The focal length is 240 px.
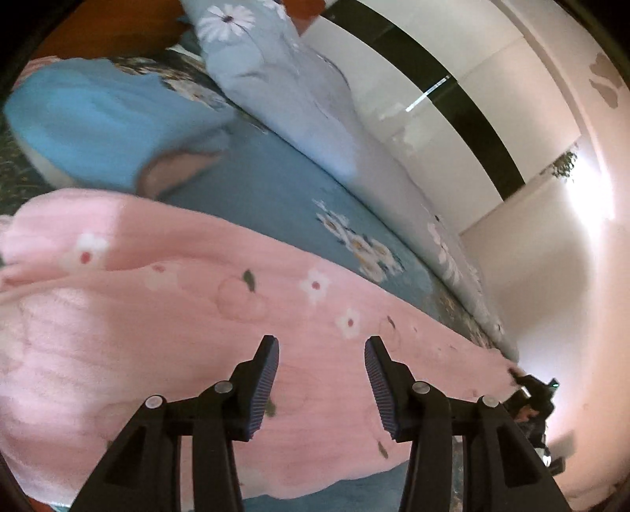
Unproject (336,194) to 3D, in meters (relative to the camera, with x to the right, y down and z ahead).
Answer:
(0.040, -0.180, 0.513)

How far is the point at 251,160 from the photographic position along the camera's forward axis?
369 mm

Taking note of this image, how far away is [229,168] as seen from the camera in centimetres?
31.7

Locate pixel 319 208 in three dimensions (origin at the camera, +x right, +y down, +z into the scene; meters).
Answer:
(0.001, -0.122, 0.428)

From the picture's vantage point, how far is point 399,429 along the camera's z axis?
6.3 centimetres

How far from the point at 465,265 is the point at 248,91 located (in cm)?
97.8

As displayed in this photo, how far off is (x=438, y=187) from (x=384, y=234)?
1478mm

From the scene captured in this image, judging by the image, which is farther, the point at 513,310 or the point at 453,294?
the point at 513,310

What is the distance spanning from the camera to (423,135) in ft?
4.710

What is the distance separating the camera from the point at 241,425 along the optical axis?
6.1 cm

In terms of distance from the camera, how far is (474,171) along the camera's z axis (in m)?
1.490

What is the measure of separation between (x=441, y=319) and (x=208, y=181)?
1.847 ft

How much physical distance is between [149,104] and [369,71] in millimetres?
1716

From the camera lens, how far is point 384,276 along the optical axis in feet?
1.472

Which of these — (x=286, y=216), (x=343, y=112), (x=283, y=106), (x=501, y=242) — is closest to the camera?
(x=286, y=216)

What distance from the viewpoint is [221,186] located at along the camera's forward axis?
285 millimetres

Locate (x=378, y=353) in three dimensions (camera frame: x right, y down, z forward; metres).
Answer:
(0.026, 0.034, 0.099)

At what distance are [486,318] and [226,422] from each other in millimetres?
963

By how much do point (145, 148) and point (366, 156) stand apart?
683 mm

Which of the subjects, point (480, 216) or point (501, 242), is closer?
point (480, 216)

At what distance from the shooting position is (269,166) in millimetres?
397

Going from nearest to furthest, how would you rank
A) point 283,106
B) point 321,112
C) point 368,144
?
1. point 283,106
2. point 321,112
3. point 368,144

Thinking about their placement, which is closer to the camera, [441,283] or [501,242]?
[441,283]
